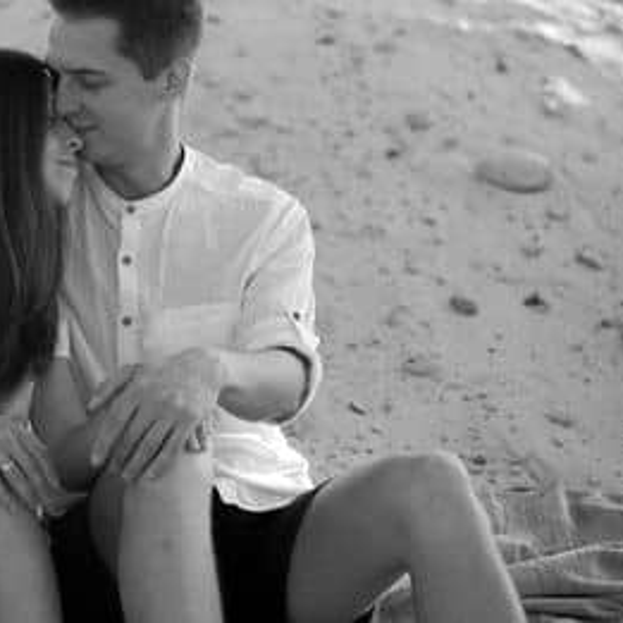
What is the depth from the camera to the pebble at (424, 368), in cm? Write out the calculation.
Opposite edges: (402, 364), (443, 370)
Real size parallel to the image plane ≈ 12.0 cm
Size in the image = √((443 − 402)² + (370 − 364)²) = 41 px
Focal length ≈ 1540 px
Distance = focal length × real size / size in the image = 1540 × 12.0 / 41 = 450.7 cm
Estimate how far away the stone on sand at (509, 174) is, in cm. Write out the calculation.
Opposite edges: (474, 167), (553, 174)
Real size parallel to the image plane ≈ 28.2 cm
Size in the image = √((553 − 474)² + (174 − 167)²) = 79 px
Distance = focal length × real size / size in the image = 1540 × 28.2 / 79 = 549.7 cm
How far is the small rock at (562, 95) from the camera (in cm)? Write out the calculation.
Opposite edges: (540, 100), (590, 101)
Real size parallel to the image plane ≈ 19.1 cm
Size in the image = √((590 − 540)² + (101 − 100)²) = 50 px
Distance = focal length × real size / size in the image = 1540 × 19.1 / 50 = 588.3 cm
